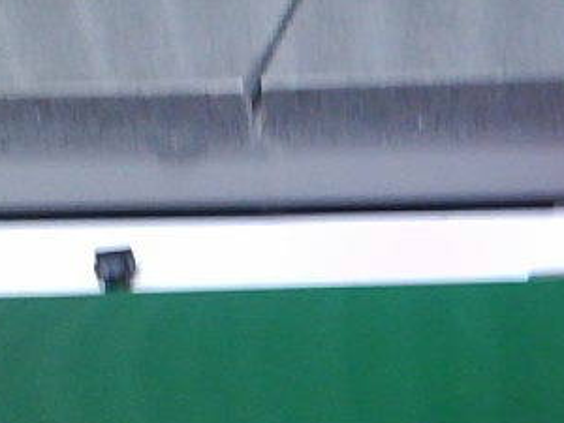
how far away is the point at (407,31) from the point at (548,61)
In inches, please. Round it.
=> 4 inches
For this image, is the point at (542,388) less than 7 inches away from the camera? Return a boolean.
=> false
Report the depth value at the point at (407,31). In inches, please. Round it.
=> 24 inches
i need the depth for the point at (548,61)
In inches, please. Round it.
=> 21 inches
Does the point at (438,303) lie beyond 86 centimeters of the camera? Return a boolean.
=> false
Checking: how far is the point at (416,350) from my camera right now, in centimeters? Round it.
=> 35 centimeters
